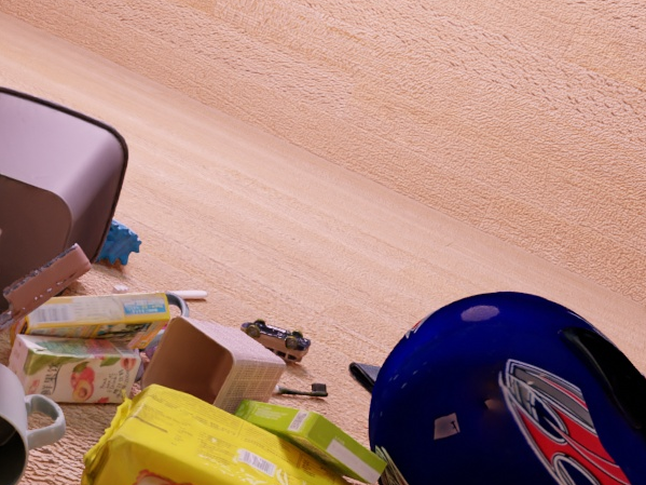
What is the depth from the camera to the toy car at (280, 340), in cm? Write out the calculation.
Edges: (241, 323), (302, 360)
Physical span parallel to the image plane ~ 8.9 cm
Span in the image = sqrt((302 - 241)**2 + (360 - 323)**2) = 71 px
Focal length ~ 990 px
Distance = focal length * physical span / span in the image = 990 * 8.9 / 71 = 124.1 cm
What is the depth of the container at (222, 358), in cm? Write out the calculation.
Edges: (157, 346), (278, 383)
Physical span parallel to the image plane ~ 12.7 cm
Span in the image = sqrt((278 - 157)**2 + (383 - 346)**2) = 127 px
Distance = focal length * physical span / span in the image = 990 * 12.7 / 127 = 99.0 cm
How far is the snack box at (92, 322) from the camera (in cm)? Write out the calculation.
Edges: (18, 327), (169, 321)
Physical span parallel to the image plane ~ 14.6 cm
Span in the image = sqrt((169 - 18)**2 + (327 - 321)**2) = 151 px
Distance = focal length * physical span / span in the image = 990 * 14.6 / 151 = 95.7 cm
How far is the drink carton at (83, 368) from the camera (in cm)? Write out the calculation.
Edges: (7, 364), (139, 374)
Physical span parallel to the image plane ~ 12.4 cm
Span in the image = sqrt((139 - 7)**2 + (374 - 364)**2) = 132 px
Distance = focal length * physical span / span in the image = 990 * 12.4 / 132 = 93.0 cm
